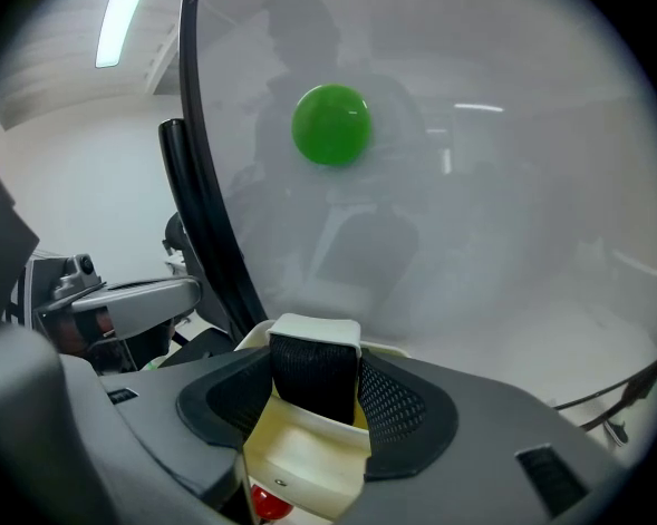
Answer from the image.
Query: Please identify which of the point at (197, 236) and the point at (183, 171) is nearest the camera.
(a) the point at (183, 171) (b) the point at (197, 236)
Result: a
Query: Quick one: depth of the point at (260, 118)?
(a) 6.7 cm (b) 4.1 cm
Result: a
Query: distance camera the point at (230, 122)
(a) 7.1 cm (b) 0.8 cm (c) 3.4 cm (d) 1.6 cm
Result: a
